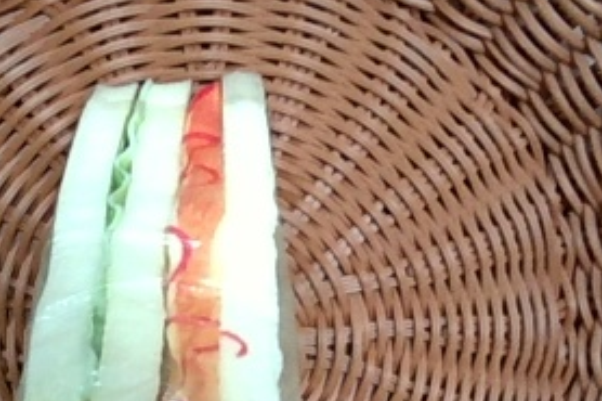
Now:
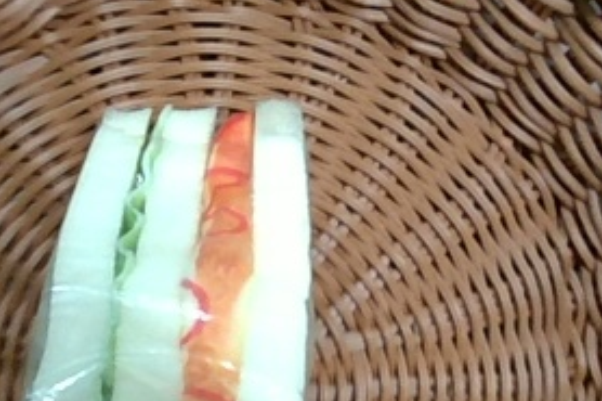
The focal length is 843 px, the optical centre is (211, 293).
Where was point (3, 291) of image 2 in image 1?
[10, 243]
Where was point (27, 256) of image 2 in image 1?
[32, 209]
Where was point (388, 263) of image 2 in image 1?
[382, 208]
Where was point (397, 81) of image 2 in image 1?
[387, 33]
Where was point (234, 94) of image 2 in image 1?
[230, 47]
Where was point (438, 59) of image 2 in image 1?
[426, 11]
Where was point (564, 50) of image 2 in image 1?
out of view
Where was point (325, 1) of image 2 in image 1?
out of view
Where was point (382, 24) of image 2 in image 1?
out of view
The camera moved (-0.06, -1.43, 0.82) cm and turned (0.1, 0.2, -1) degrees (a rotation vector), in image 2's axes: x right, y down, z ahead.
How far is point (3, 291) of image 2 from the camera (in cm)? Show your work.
In image 1: (10, 243)
Lens distortion: small
Corrected for the turn = (10, 243) rotated by (-0.1, -0.2, 1) degrees = (8, 241)
Disparity in y = 241 − 291 = -50 px
Pixels from centre = 241 − 293 = -52 px
Depth = (focal length × move down − pixels from centre × move ahead) ÷ disparity = (843 × (-1.43) − (-52) × 0.82) ÷ (-50) = (-1205.49 − (-42.64)) ÷ (-50) = -1162.85 ÷ (-50) = 23.3 cm
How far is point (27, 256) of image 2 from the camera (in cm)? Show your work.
In image 1: (32, 209)
Lens distortion: small
Corrected for the turn = (32, 209) rotated by (-0.1, -0.2, 1) degrees = (30, 207)
Disparity in y = 207 − 256 = -49 px
Pixels from centre = 207 − 293 = -86 px
Depth = (focal length × move down − pixels from centre × move ahead) ÷ disparity = (843 × (-1.43) − (-86) × 0.82) ÷ (-49) = (-1205.49 − (-70.52)) ÷ (-49) = -1134.97 ÷ (-49) = 23.2 cm
